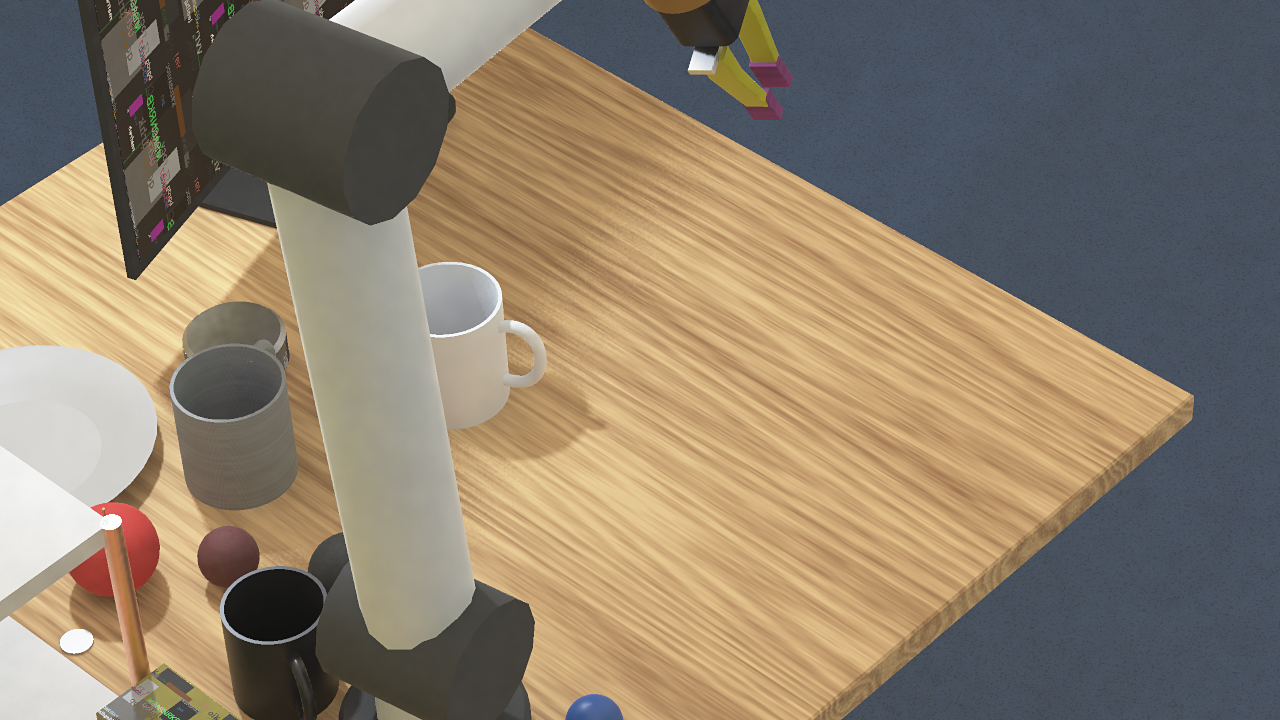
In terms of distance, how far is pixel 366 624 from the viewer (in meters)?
2.48

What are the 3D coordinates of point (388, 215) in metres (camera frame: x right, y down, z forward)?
(-0.153, -0.088, 2.150)

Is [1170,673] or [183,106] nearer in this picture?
[183,106]

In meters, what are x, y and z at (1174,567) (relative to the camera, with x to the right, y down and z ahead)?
(0.585, 0.227, 3.869)

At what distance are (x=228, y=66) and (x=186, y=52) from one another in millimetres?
713

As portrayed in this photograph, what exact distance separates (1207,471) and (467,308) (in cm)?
136.6

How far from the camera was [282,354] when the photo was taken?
2881 millimetres

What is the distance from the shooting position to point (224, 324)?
9.489ft

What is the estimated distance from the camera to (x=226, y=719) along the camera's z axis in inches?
99.23

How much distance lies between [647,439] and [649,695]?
10.83 inches

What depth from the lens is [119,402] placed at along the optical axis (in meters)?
2.86

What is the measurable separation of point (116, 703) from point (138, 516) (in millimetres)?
204

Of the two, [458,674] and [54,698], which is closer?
[458,674]

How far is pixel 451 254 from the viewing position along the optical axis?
118.14 inches

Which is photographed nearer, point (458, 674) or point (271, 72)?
point (271, 72)

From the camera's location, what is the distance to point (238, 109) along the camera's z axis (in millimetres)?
2118

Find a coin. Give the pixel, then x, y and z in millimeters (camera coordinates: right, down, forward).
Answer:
(76,642), at (-427, 214, 2679)

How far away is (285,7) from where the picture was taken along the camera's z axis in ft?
7.07
